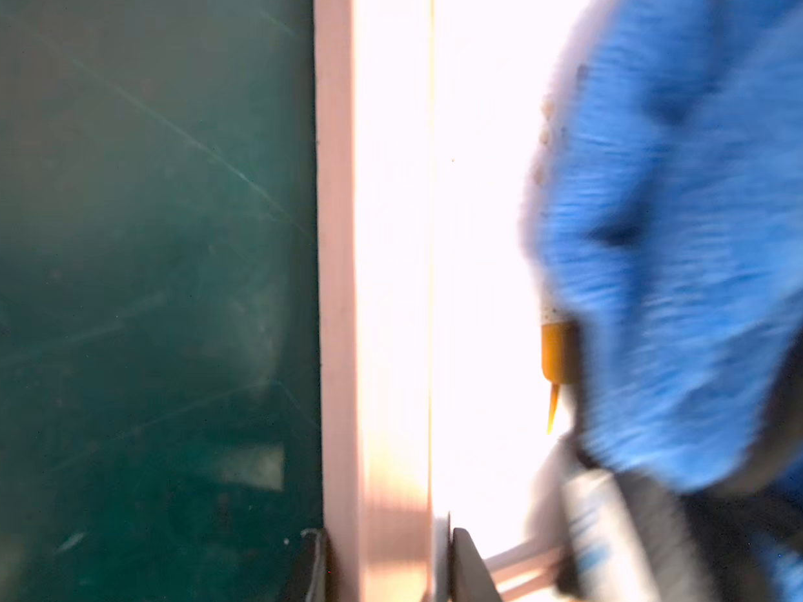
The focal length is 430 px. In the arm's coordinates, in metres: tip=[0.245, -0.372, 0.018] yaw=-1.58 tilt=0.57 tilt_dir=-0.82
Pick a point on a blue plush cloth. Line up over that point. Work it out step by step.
Blue plush cloth: pixel (726, 182)
Where the gripper would land: (388, 517)
Gap right in the image ≈ 0.052 m
Gap up in the image ≈ 0.066 m
Image right, in the arm's axes = (cos(yaw), sin(yaw)) = (cos(-1.58), sin(-1.58)) = (-0.009, -1.000)
Image up, in the arm's axes = (-sin(yaw), cos(yaw)) = (1.000, -0.009)
Move = gap right × image right + gap up × image up = 0.052 × (-0.009, -1.000) + 0.066 × (1.000, -0.009) = (0.066, -0.053) m
New position = tip + move = (0.245, -0.372) + (0.066, -0.053) = (0.311, -0.425) m
Distance to move = √(0.066² + (-0.053)²) = 0.085 m
Lined up already (within 0.02 m)? 0.085 ≥ 0.02, so no
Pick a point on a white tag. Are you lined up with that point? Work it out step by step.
White tag: pixel (614, 570)
Where the gripper would land: (388, 517)
Gap right in the image ≈ 0.047 m
Gap up in the image ≈ -0.014 m
Image right, in the arm's axes = (cos(yaw), sin(yaw)) = (cos(-1.58), sin(-1.58)) = (-0.009, -1.000)
Image up, in the arm's axes = (-sin(yaw), cos(yaw)) = (1.000, -0.009)
Move = gap right × image right + gap up × image up = 0.047 × (-0.009, -1.000) + (-0.014) × (1.000, -0.009) = (-0.014, -0.047) m
New position = tip + move = (0.245, -0.372) + (-0.014, -0.047) = (0.231, -0.419) m
Distance to move = √((-0.014)² + (-0.047)²) = 0.049 m
Lined up (within 0.02 m)? 0.049 ≥ 0.02, so no
